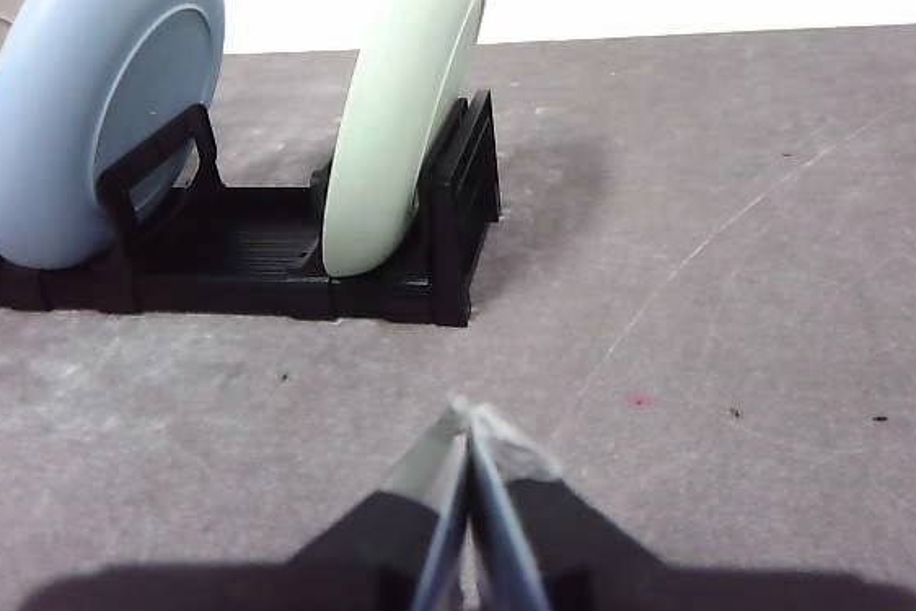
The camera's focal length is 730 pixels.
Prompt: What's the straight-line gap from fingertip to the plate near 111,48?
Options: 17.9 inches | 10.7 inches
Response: 10.7 inches

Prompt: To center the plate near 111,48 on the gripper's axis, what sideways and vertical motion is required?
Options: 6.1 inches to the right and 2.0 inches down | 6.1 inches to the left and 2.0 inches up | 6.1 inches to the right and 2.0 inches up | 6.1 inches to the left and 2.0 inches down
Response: 6.1 inches to the left and 2.0 inches up

